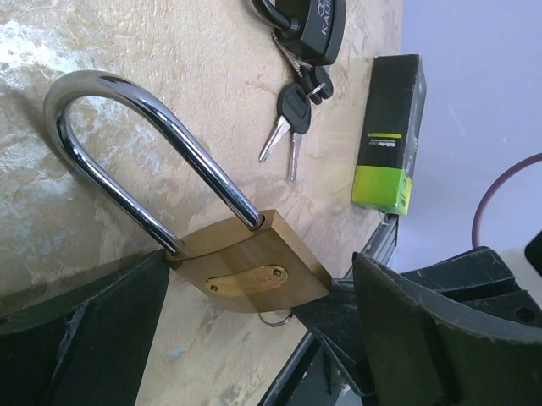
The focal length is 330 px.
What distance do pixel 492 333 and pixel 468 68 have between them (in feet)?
1.959

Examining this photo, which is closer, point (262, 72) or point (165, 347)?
point (165, 347)

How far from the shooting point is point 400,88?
0.385m

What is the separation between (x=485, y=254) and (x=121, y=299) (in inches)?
7.27

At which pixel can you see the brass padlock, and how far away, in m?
(249, 271), 0.129 m

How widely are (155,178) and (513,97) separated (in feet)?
1.940

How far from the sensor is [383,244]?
23.80 inches

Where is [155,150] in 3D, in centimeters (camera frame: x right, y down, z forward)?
(-5.2, -2.3, 14.1)

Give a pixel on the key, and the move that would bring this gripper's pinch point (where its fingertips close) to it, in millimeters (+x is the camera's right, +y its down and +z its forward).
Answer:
[273,318], offset (6, 65, 113)

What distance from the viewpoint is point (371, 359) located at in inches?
4.64

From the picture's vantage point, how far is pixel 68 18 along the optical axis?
10.4 cm

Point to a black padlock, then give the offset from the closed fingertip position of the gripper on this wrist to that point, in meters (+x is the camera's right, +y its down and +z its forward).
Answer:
(312, 25), offset (0.030, -0.134, 0.051)

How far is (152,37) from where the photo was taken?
0.132 m

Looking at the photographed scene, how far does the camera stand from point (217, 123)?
173 mm

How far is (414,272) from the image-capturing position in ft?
0.582

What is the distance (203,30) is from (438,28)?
0.524m

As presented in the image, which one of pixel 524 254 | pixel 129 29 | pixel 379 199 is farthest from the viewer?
pixel 379 199

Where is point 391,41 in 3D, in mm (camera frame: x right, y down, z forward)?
(167, -239, 474)

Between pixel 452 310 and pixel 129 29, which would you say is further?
pixel 129 29

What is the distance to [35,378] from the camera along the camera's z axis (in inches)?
2.60
